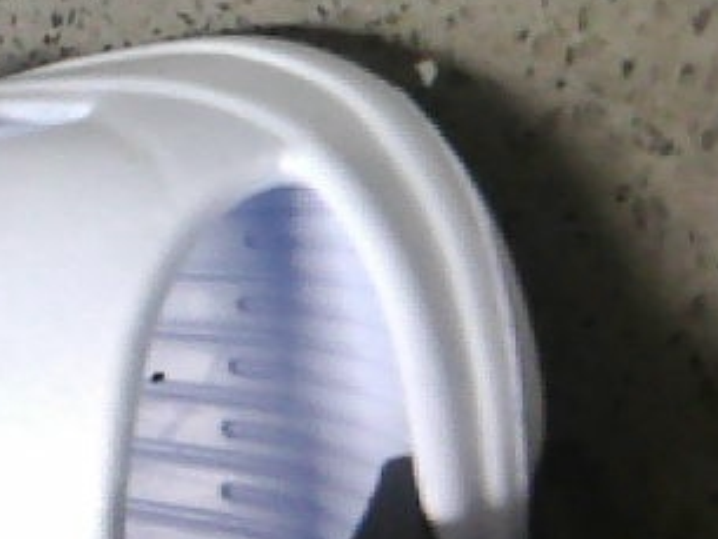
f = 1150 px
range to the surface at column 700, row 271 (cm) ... 12.3
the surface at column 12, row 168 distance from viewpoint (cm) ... 14.3
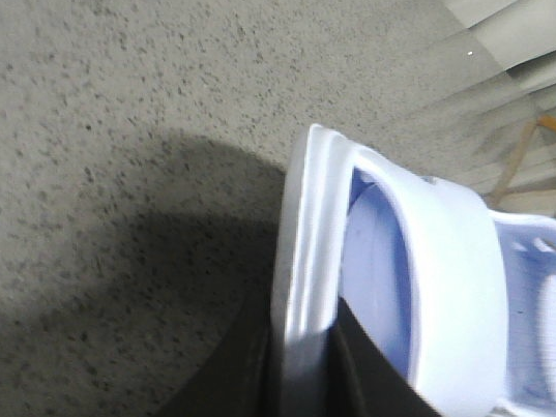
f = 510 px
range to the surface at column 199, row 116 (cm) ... 21.0
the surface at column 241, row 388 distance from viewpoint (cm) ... 7.7
